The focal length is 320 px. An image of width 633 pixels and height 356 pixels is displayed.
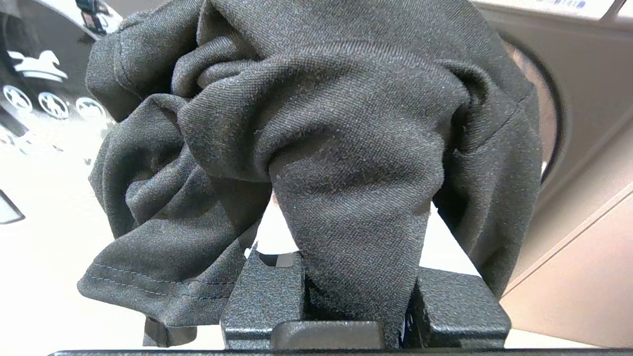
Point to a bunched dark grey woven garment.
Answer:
(316, 138)

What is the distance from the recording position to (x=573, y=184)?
23.58 inches

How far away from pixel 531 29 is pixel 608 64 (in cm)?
12.6

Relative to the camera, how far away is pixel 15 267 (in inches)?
37.48

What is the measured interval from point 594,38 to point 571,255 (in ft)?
1.735

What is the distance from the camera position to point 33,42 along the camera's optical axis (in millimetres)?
555

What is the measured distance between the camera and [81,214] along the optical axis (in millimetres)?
909

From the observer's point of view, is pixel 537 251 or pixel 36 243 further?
pixel 36 243

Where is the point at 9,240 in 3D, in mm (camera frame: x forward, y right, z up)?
(1007, -998, -190)

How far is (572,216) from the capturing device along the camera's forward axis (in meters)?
0.654

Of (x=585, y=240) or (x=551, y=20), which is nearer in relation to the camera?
(x=551, y=20)

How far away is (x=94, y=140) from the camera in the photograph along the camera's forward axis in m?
0.701

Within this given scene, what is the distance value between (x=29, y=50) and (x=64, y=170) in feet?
1.028

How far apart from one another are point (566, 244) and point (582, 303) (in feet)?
0.824

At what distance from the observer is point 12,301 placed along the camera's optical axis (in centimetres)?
88.6

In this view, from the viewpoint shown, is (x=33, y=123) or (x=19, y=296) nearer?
(x=33, y=123)

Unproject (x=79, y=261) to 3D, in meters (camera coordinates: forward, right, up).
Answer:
(0.986, -0.755, -0.254)

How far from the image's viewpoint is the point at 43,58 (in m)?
0.573
